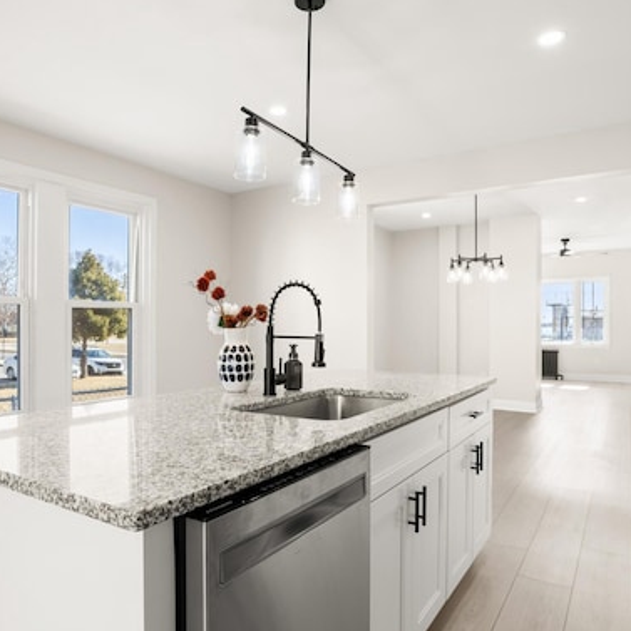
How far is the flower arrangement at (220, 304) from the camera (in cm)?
213.7
